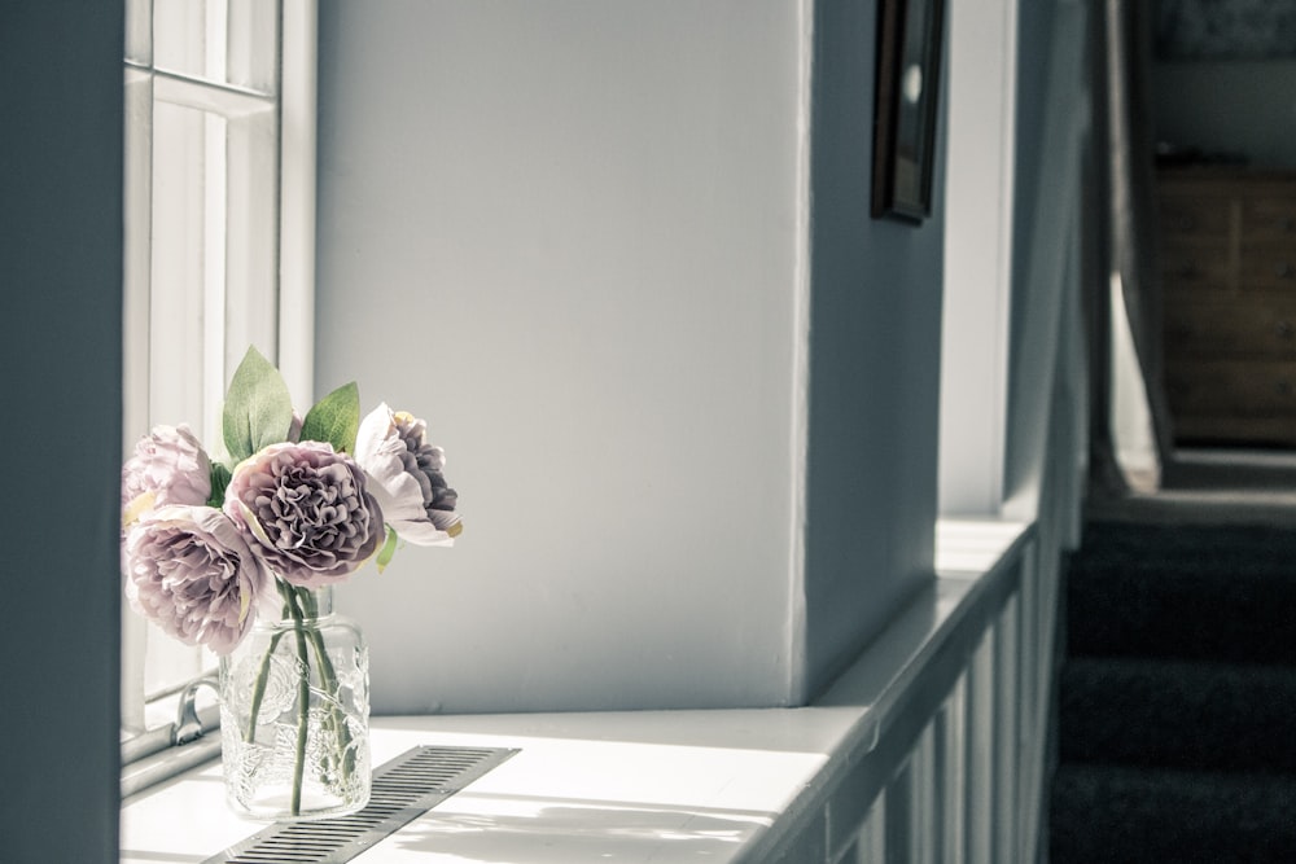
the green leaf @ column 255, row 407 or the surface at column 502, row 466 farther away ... surface at column 502, row 466
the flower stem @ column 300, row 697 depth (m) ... 1.56
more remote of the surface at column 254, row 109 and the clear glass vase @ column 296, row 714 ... surface at column 254, row 109
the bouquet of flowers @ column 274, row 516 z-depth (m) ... 1.48
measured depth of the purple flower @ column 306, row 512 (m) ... 1.49
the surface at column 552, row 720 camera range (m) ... 1.92
